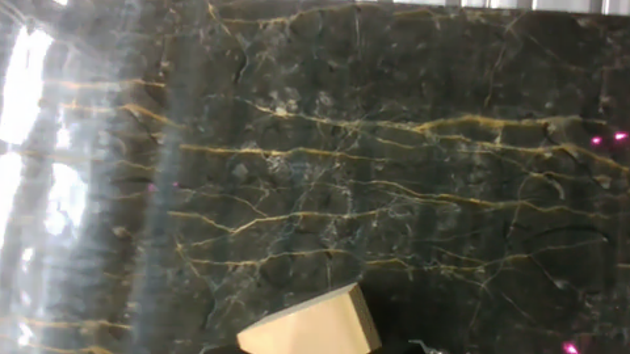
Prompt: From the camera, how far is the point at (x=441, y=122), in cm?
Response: 33.5 cm

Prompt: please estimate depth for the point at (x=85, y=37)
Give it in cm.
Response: 37.1 cm

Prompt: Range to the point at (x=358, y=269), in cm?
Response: 33.3 cm

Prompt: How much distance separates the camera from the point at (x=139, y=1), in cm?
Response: 36.8 cm

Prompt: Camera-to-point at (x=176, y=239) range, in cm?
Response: 35.0 cm

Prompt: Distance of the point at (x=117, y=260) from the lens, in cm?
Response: 35.3 cm

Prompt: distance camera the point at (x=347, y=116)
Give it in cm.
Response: 34.3 cm

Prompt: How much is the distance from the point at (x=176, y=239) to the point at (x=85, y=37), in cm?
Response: 13.8 cm

